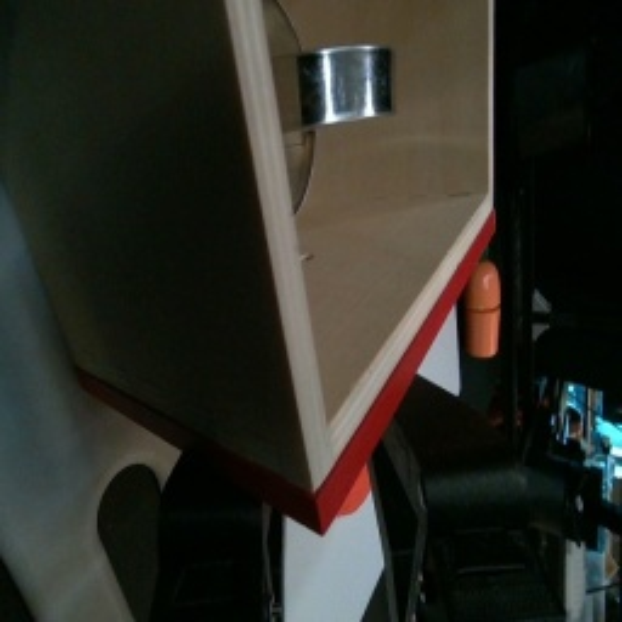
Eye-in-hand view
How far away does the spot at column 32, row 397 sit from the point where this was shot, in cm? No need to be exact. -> 11 cm
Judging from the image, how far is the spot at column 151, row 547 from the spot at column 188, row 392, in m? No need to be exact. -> 0.02 m
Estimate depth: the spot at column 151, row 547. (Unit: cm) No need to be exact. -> 7 cm
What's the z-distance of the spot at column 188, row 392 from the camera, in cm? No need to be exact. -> 8 cm
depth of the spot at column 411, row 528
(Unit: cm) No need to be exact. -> 11 cm
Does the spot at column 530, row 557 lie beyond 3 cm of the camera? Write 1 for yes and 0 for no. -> 1
